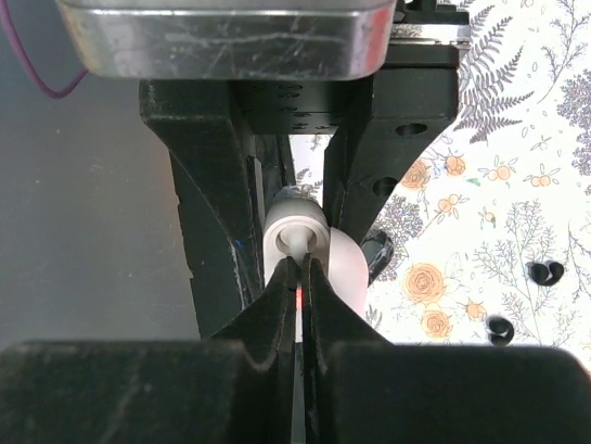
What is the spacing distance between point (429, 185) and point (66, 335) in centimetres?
44.3

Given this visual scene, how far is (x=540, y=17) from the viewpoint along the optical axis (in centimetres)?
37.5

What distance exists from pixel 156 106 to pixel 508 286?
15.19 inches

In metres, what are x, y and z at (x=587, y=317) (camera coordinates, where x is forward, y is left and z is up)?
(0.381, -0.266, -0.087)

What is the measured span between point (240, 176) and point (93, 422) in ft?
0.34

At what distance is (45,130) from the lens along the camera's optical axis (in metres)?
0.49

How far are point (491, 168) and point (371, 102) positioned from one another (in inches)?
13.21

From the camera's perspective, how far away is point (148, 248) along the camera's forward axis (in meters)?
0.47

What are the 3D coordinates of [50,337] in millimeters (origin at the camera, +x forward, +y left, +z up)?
(511, 291, -136)

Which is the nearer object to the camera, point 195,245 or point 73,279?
point 195,245

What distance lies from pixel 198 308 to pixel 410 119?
403 millimetres

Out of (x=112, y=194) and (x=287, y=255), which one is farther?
(x=112, y=194)

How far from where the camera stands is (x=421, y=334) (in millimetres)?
414

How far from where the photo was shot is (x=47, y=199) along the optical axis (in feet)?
1.64

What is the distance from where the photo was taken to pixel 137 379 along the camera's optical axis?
3.3 cm

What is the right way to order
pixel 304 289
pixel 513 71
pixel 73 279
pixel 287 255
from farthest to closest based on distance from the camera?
pixel 73 279, pixel 513 71, pixel 287 255, pixel 304 289

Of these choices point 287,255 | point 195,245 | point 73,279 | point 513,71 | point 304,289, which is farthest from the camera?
point 73,279

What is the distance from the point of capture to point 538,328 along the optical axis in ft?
1.28

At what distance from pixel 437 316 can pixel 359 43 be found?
0.40 m

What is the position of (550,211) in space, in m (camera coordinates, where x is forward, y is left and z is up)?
(0.382, -0.234, 0.010)

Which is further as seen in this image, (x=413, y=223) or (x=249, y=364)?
(x=413, y=223)

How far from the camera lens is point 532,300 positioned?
0.39m

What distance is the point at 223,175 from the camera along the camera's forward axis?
129mm
